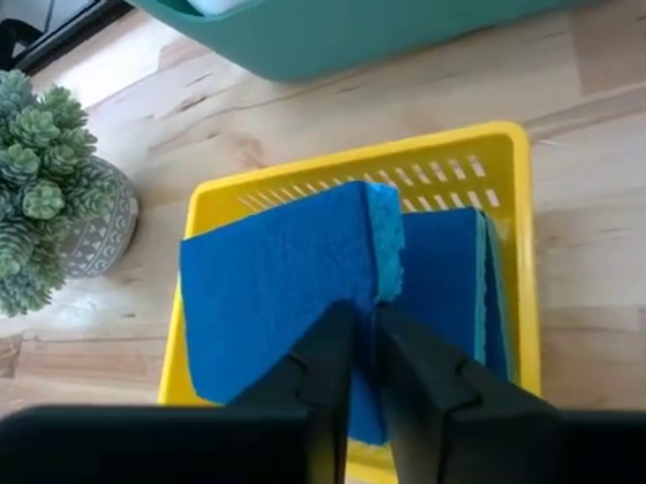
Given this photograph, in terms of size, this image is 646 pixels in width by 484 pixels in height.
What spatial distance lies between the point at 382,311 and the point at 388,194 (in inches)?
1.32

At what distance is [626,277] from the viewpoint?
161mm

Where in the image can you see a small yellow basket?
(350,171)

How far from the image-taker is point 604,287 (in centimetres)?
16.4

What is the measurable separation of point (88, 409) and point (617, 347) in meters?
0.176

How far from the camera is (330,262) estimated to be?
109 mm

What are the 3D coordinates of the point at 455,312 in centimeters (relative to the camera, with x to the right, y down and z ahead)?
(4.2, 2.2, 13.8)

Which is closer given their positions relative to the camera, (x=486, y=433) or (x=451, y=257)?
(x=486, y=433)

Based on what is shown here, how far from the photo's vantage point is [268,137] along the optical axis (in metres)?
0.286

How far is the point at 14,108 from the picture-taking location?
0.853 ft

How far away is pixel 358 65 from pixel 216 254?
0.164 meters

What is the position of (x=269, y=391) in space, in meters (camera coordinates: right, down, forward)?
(-0.008, 0.022, 0.063)

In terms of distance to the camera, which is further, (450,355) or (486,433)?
(450,355)

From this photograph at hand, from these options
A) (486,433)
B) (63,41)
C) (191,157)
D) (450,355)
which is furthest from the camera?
(63,41)

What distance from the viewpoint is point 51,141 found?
0.260 meters

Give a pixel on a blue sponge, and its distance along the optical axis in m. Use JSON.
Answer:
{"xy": [276, 281], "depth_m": 0.119}

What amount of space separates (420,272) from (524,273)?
3.2 centimetres

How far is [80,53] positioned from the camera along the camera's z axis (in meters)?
0.491

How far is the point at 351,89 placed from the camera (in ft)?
0.843
